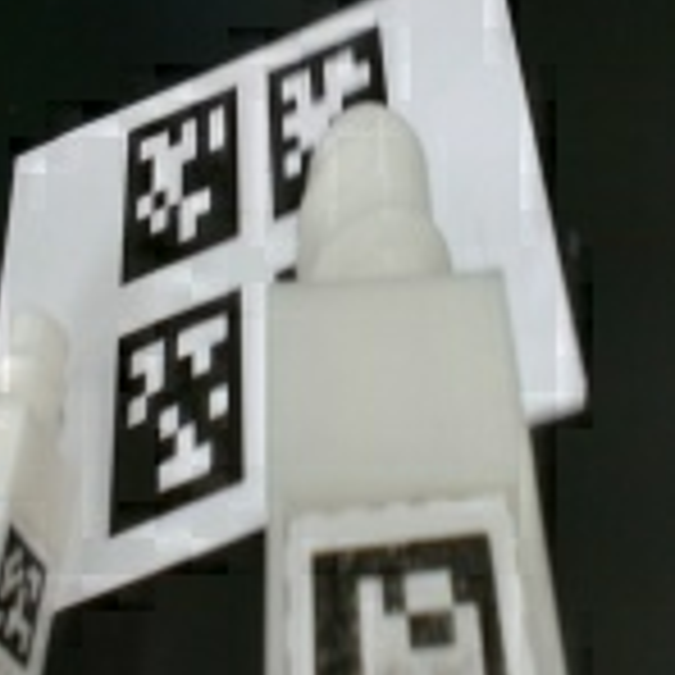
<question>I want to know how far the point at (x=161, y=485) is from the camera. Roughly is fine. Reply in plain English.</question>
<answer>Close to 10 inches.</answer>
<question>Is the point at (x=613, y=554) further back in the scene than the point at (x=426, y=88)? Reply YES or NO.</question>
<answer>NO</answer>
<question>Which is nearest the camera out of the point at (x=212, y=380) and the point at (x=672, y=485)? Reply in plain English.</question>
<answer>The point at (x=672, y=485), I think.</answer>
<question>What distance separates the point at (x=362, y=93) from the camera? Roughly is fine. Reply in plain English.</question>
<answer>The depth is 11 inches.</answer>
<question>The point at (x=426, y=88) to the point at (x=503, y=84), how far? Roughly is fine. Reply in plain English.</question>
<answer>My estimate is 1 inch.</answer>
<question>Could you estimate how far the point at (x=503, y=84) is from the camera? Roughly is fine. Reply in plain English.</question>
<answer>Depth: 11 inches.</answer>
